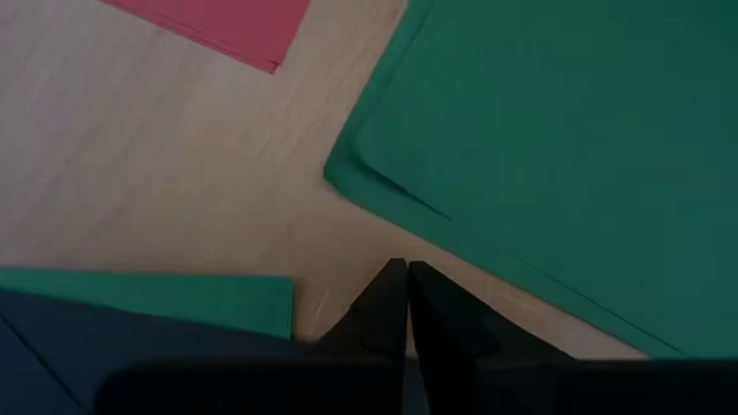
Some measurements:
Operator: The spot at 69,188 or the spot at 494,354: which one is nearer the camera? Tell me briefly.
Robot: The closer one is the spot at 494,354.
Operator: Depth of the spot at 60,133 from the viewer? Tell me briefly.
Robot: I'd estimate 9.9 cm.
Operator: From this vantage point, how far off is the spot at 548,17? Tell me briefly.
Robot: Around 11.8 cm.
Operator: What's the z-distance of the spot at 266,126 from the camera? Tell me briefly.
Robot: The spot at 266,126 sits about 10.6 cm away.
Operator: What's the 3D distance the spot at 69,188 to the spot at 266,126? Tell me briefly.
Robot: My estimate is 5.5 cm.
